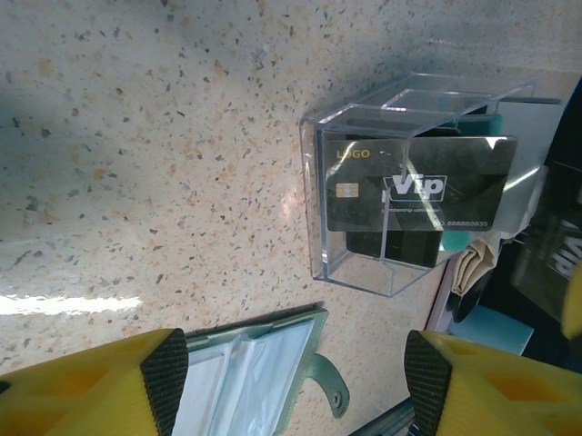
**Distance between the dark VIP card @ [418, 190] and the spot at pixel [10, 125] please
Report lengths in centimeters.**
16.1cm

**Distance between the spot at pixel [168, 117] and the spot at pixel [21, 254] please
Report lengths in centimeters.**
6.1cm

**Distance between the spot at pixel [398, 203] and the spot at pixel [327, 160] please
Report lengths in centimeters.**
4.4cm

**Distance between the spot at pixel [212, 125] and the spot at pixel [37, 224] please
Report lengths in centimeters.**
6.5cm

